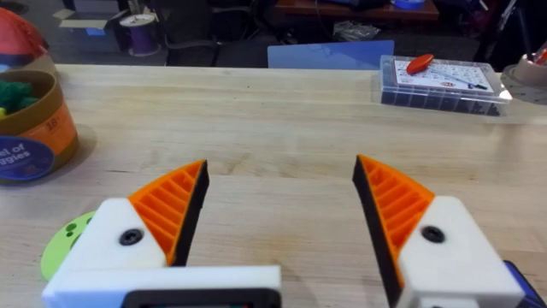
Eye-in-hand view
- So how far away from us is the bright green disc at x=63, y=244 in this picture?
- Roughly 306 millimetres from the viewpoint.
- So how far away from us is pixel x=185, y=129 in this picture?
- Roughly 483 millimetres from the viewpoint.
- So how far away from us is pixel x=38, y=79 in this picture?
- Roughly 423 millimetres from the viewpoint.
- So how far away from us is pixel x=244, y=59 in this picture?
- Roughly 1552 millimetres from the viewpoint.
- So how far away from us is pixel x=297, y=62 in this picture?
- Roughly 1504 millimetres from the viewpoint.
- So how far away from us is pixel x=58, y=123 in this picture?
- Roughly 393 millimetres from the viewpoint.
